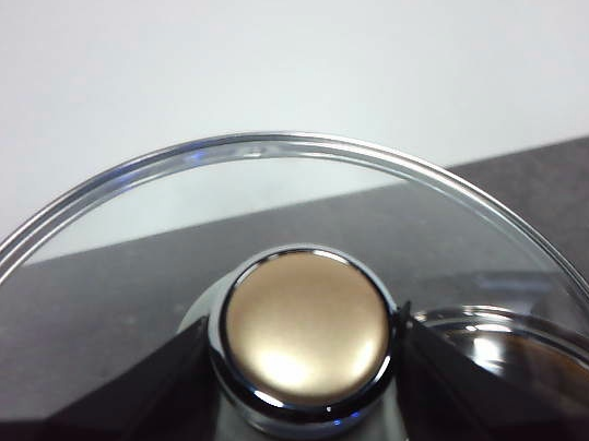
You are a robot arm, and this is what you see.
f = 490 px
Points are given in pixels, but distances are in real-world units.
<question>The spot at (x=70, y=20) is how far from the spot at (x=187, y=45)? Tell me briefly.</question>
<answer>It's about 15.0 cm.</answer>
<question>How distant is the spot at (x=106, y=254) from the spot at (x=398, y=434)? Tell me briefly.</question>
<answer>roughly 76.6 cm</answer>
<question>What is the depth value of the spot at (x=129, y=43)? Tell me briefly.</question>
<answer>68.7 cm from the camera.</answer>
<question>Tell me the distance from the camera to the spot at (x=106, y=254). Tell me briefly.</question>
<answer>That's 81.7 cm.</answer>
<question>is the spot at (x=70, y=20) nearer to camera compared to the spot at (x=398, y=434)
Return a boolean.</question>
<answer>false</answer>
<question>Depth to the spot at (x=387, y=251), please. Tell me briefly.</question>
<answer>I'd say 73.8 cm.</answer>
